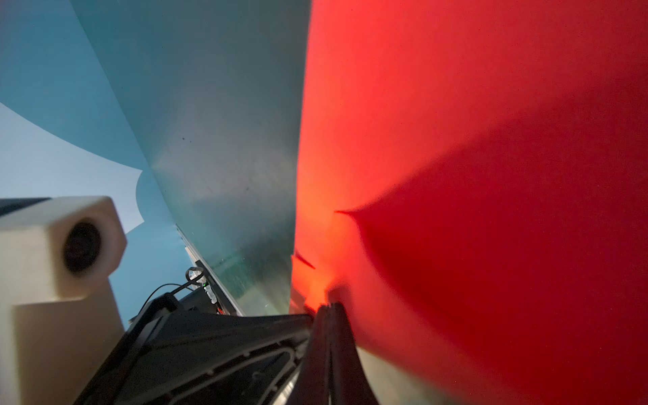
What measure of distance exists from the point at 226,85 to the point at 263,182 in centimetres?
3.9

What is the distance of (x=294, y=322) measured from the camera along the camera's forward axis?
107mm

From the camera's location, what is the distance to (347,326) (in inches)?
3.11

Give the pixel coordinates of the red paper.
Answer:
(456,140)

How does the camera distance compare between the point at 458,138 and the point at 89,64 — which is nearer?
the point at 458,138

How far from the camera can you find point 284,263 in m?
0.124

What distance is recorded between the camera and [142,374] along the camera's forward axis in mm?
89

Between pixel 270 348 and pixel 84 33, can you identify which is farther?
pixel 84 33

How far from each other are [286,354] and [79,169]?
66.9cm

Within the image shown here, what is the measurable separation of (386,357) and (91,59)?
72.1cm

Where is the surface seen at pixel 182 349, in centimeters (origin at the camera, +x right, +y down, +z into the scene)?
(-6.1, 6.4, 9.7)

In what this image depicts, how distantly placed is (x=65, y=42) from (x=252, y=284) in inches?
24.64

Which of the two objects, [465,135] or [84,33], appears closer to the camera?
[465,135]

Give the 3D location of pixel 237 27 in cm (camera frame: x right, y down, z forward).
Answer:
(-2.7, -4.7, 7.0)

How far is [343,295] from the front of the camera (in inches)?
3.31

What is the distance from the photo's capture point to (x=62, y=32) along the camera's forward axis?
0.444 metres

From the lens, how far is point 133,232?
1.955 ft

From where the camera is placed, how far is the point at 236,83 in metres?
0.083
